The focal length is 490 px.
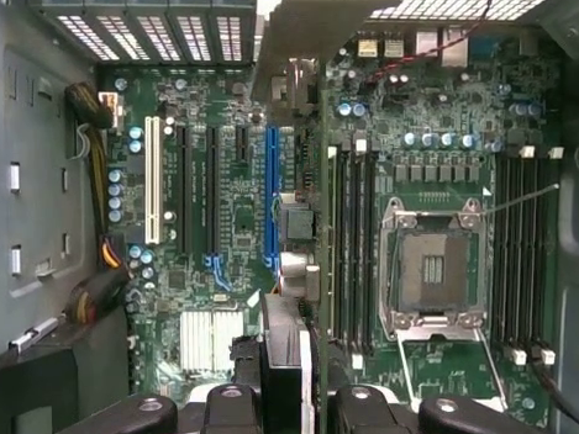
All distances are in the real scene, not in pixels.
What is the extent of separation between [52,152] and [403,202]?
23.2 centimetres

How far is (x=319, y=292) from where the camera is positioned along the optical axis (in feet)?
0.412

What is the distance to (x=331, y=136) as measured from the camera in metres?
0.341

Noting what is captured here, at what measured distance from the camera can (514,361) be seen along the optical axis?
36.2cm

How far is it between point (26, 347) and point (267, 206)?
0.176 m

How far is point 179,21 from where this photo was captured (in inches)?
9.82

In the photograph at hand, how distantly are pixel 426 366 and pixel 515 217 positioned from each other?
0.125m

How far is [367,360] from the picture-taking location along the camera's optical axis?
35.3 cm

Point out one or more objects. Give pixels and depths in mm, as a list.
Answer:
- motherboard (432,158): 352 mm
- empty CPU socket (432,270): 355 mm
- gpu (283,369): 118 mm

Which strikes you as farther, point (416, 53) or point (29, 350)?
point (416, 53)

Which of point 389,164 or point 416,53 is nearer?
point 416,53

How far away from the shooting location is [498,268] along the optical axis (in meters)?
0.356

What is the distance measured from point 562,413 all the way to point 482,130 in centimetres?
21.1

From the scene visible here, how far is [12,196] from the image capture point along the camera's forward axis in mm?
213

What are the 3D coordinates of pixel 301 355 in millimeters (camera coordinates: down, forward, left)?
(35, 122, -3)

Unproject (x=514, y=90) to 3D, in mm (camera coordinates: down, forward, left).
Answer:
(-91, 356, -160)

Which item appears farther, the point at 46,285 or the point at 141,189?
the point at 141,189

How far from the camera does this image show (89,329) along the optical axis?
25.4 cm
